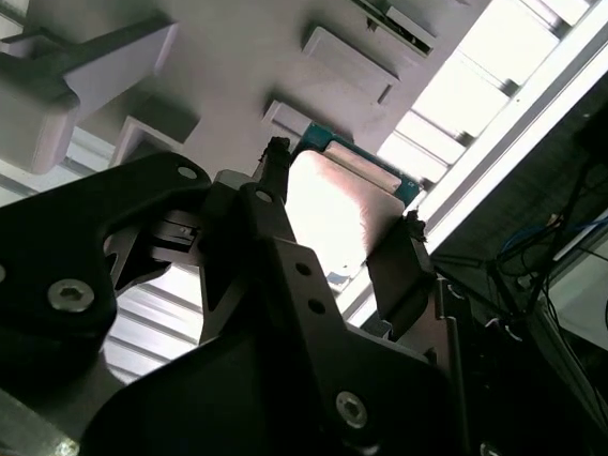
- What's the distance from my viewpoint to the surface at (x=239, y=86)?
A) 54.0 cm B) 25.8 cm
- B)
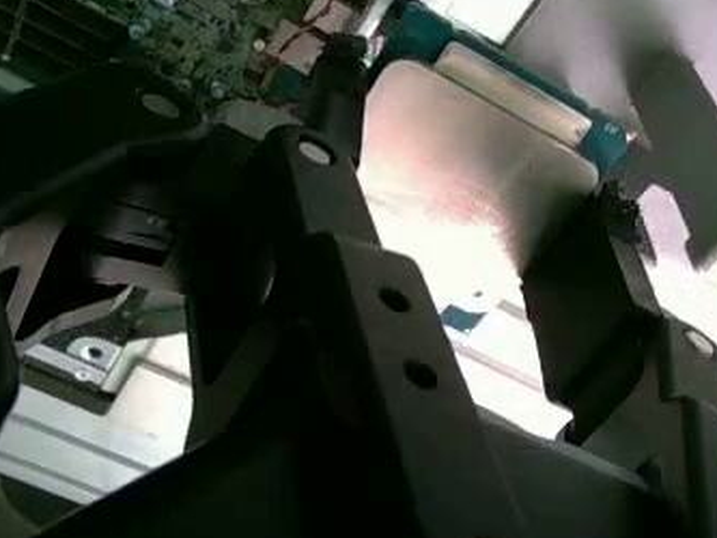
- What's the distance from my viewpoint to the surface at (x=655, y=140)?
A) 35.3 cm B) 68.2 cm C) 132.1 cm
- A)
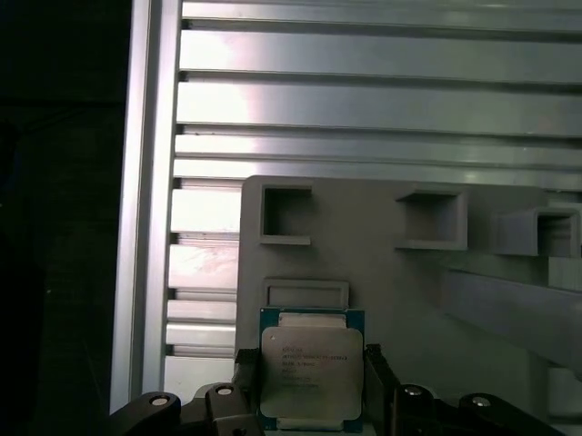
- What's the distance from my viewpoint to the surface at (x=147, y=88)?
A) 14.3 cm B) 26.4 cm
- B)
